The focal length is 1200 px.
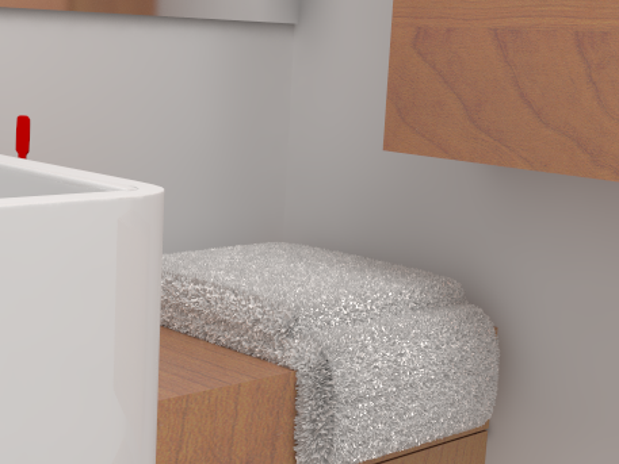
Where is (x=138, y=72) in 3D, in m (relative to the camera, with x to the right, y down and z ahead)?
(-0.20, -0.19, 1.42)

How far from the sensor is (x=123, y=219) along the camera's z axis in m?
0.75

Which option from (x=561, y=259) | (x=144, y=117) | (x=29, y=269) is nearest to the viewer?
(x=29, y=269)

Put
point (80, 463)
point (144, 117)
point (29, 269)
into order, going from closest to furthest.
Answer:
1. point (29, 269)
2. point (80, 463)
3. point (144, 117)

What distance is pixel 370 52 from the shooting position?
1500 millimetres

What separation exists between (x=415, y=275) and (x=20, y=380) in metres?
0.72

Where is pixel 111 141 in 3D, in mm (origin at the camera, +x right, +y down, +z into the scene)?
(-232, -106, 1405)

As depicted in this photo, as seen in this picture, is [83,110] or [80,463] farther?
[83,110]

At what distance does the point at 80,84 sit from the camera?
4.47 feet

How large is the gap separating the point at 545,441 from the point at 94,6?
2.32 feet

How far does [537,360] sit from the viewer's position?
1.36 metres

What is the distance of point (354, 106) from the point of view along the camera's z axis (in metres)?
1.52

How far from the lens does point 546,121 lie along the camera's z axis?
1.14 metres

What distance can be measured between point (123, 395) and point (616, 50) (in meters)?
0.57

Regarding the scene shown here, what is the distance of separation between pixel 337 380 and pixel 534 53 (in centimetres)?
36

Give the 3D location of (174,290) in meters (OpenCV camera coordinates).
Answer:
(-0.15, 0.06, 1.29)

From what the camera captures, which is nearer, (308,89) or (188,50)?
(188,50)

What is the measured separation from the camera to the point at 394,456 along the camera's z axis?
4.25 feet

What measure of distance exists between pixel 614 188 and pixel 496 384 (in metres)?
0.25

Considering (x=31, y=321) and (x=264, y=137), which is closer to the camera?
(x=31, y=321)

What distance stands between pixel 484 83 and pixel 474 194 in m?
0.24

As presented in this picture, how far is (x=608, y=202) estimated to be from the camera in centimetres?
128

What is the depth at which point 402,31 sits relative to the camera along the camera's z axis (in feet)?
4.10
